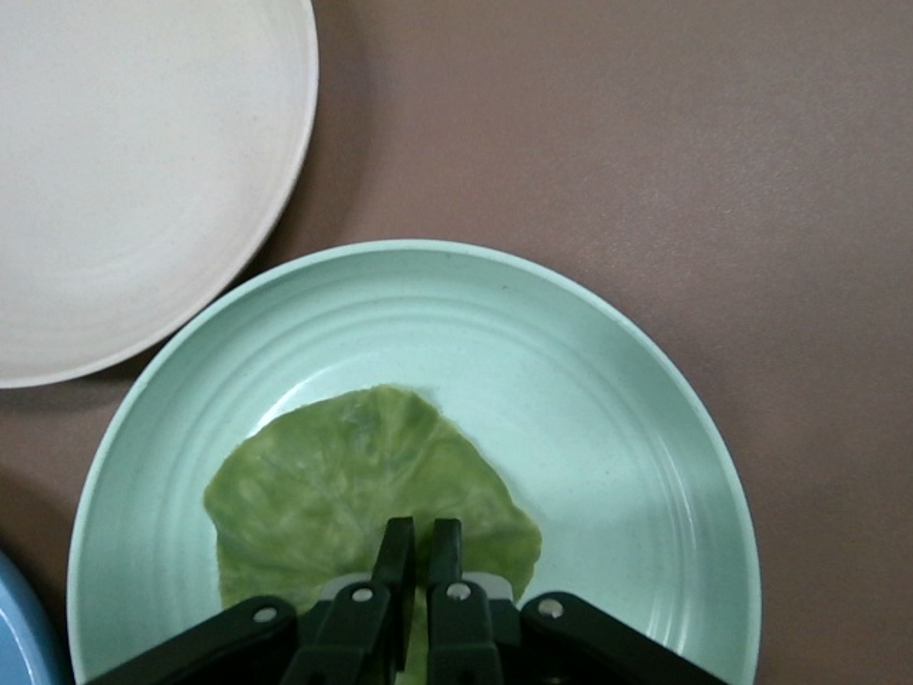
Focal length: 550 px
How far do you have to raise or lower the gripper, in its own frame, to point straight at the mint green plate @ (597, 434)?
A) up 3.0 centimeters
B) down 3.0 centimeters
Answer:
A) up 3.0 centimeters
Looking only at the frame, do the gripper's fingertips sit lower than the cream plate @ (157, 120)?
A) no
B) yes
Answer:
B) yes
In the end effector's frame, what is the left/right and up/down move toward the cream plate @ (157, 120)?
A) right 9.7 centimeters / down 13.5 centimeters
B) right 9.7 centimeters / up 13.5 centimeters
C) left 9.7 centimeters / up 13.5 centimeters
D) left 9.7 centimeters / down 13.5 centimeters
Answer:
C) left 9.7 centimeters / up 13.5 centimeters
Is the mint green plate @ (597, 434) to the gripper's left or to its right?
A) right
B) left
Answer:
A) right
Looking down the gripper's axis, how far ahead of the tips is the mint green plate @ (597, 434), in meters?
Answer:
0.012 meters
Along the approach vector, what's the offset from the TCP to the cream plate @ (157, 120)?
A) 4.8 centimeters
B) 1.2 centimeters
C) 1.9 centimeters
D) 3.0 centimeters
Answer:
A) 4.8 centimeters
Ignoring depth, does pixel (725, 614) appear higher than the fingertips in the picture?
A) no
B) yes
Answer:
A) no
